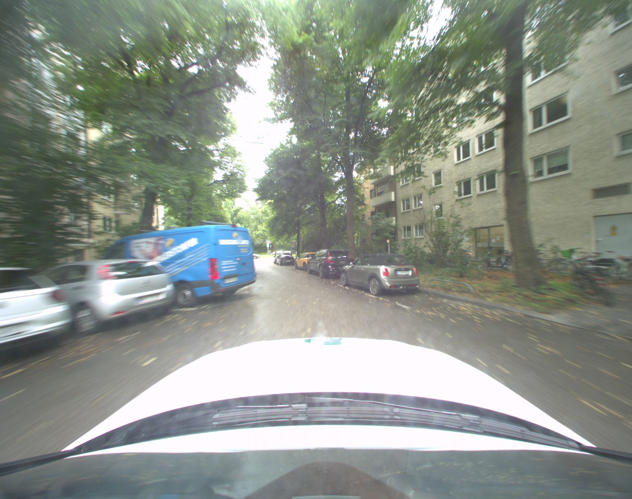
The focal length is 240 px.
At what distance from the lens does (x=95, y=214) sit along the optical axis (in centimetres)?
913

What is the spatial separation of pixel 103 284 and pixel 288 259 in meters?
22.4

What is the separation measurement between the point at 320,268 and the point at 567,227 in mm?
13005

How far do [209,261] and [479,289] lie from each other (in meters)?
8.18

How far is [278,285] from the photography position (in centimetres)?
1045

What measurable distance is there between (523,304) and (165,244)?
32.3ft

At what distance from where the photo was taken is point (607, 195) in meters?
10.9

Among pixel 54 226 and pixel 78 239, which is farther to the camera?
pixel 78 239

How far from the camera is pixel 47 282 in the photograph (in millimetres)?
3812

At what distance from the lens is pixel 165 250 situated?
702cm

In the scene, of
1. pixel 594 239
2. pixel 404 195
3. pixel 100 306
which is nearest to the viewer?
pixel 100 306

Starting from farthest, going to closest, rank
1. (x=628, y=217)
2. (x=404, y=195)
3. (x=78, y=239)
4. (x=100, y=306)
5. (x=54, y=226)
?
1. (x=404, y=195)
2. (x=628, y=217)
3. (x=78, y=239)
4. (x=54, y=226)
5. (x=100, y=306)

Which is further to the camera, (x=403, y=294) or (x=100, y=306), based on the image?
(x=403, y=294)

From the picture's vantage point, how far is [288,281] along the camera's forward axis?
1186cm

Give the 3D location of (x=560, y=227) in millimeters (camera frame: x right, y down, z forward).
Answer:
(12723, -1050, 12520)

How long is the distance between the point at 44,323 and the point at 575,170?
19.6 meters

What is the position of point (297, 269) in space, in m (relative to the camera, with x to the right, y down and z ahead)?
(-1.98, 1.75, 20.10)

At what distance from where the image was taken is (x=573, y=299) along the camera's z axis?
19.6 ft

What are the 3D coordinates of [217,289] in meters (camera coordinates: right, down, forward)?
(-2.82, 1.13, 6.49)

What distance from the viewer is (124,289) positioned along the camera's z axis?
194 inches

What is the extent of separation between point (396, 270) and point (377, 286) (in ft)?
2.65

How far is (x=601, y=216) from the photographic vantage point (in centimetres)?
1115
